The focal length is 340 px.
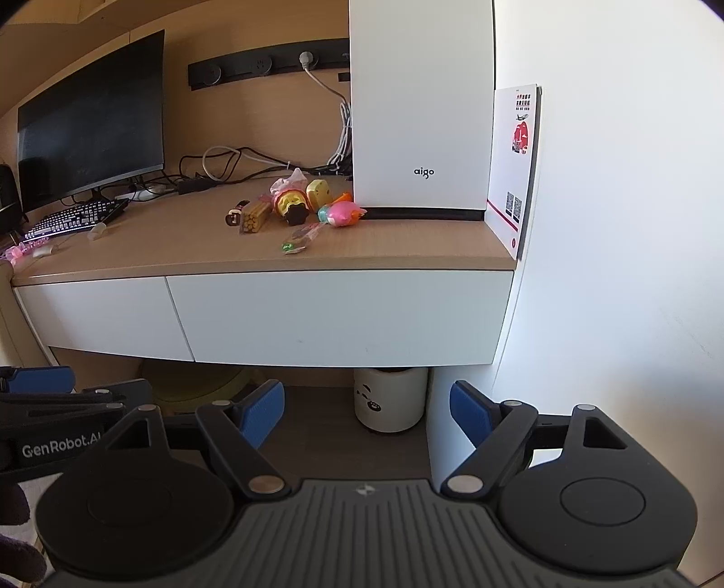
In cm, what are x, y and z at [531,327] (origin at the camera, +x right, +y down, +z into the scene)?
(18.4, 2.7, 35.2)

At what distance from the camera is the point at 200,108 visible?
29.32 inches

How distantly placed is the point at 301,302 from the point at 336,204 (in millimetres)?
150

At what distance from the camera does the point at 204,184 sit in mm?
808

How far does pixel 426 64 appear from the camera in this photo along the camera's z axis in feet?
1.235

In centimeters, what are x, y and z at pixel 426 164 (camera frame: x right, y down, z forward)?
(8.4, -20.2, 45.5)

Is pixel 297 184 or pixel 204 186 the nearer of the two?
pixel 297 184

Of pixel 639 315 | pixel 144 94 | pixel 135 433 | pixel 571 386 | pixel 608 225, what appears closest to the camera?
pixel 135 433

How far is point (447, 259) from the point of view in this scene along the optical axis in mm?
389

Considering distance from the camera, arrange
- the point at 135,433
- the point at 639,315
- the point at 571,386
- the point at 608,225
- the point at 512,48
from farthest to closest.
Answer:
the point at 512,48 > the point at 571,386 > the point at 608,225 > the point at 639,315 > the point at 135,433

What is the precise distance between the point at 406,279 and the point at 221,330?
26.4 centimetres

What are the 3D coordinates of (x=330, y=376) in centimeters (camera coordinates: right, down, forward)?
(-13.8, 26.3, 120.1)

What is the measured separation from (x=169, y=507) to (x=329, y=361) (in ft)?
1.410

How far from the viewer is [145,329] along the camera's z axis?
1.478ft

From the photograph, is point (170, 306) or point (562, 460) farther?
point (170, 306)

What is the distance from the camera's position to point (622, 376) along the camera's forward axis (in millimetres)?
184

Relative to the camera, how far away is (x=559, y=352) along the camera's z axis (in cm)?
28.4

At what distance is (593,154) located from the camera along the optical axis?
20.4 centimetres

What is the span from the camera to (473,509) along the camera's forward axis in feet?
0.162

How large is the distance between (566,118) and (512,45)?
17.3cm

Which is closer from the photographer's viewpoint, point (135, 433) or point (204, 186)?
point (135, 433)

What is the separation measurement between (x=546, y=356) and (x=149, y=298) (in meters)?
0.517

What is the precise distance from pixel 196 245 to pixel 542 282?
454 mm
